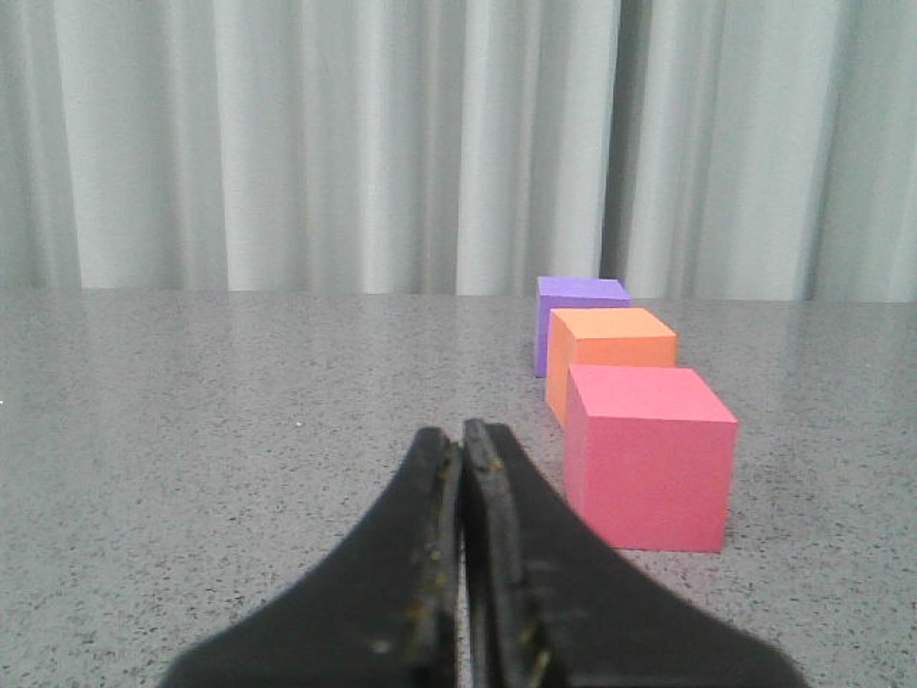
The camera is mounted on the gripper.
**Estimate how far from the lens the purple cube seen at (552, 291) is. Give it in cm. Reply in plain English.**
It's about 48.7 cm away.

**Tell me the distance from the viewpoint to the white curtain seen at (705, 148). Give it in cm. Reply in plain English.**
I'd say 71.9 cm.

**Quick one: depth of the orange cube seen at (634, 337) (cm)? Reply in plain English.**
The orange cube seen at (634, 337) sits about 38.5 cm away.

